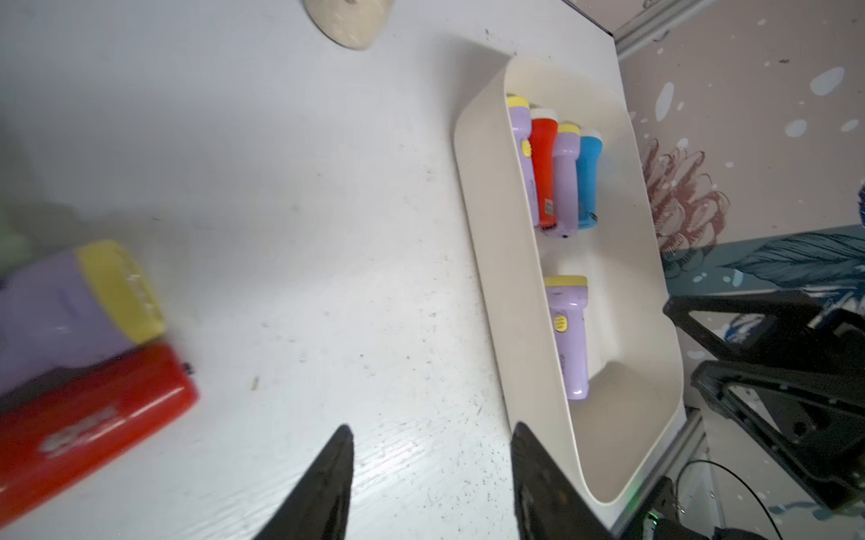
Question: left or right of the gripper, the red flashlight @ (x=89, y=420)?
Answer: Left.

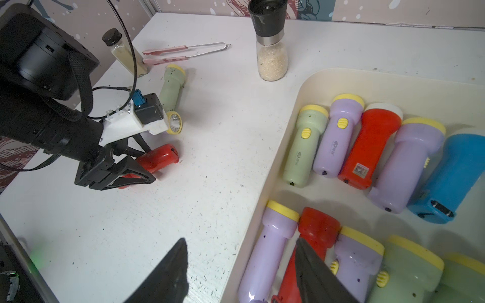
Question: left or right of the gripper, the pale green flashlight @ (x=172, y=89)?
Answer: Left.

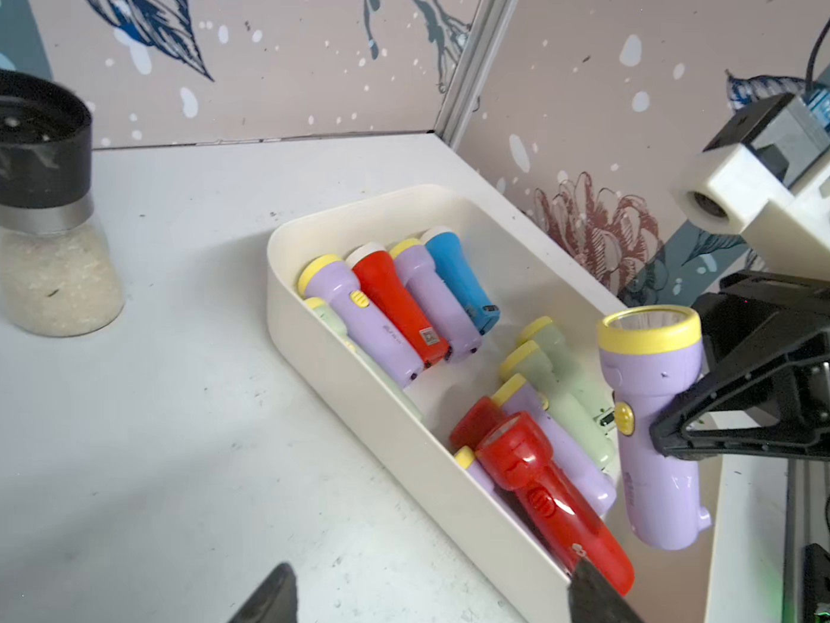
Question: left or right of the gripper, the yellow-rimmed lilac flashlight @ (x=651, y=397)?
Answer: Right.

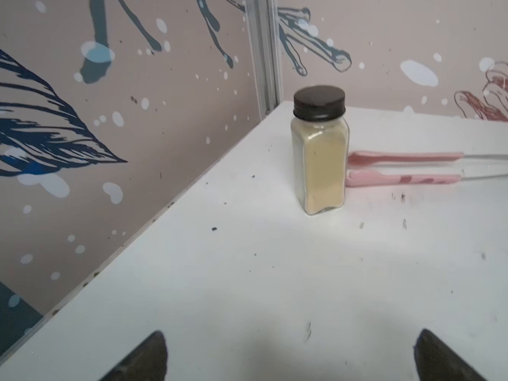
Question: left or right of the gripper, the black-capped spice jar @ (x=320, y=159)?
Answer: Right.

